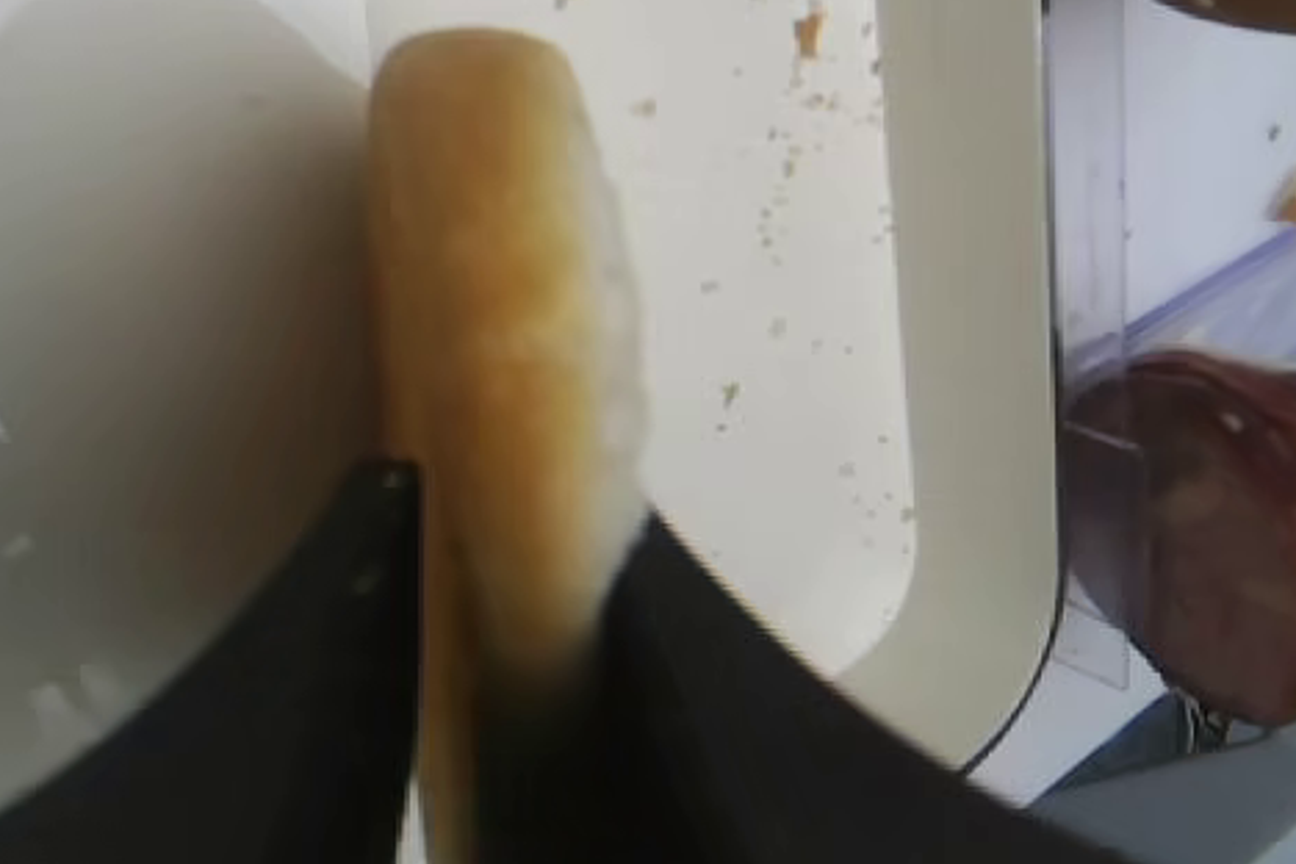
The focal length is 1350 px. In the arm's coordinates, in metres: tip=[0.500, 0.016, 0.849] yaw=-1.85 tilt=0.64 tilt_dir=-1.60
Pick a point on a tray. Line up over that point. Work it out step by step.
Tray: at (951, 200)
Spot straight below the gripper: (215, 394)
Error right in the picture: about 0.122 m
Error up in the picture: about 0.012 m
Picture right, in the arm's axes = (cos(yaw), sin(yaw)) = (cos(-1.85), sin(-1.85)) = (-0.276, -0.961)
Picture up, in the arm's axes = (-sin(yaw), cos(yaw)) = (0.961, -0.276)
Move = error right * picture right + error up * picture up = 0.122 * (-0.276, -0.961) + 0.012 * (0.961, -0.276) = (-0.022, -0.121) m
New position = tip + move = (0.500, 0.016) + (-0.022, -0.121) = (0.478, -0.105) m
Length of the move = sqrt((-0.022)^2 + (-0.121)^2) = 0.123 m
Lined up to begin with (within 0.02 m)? 0.123 >= 0.02, so no
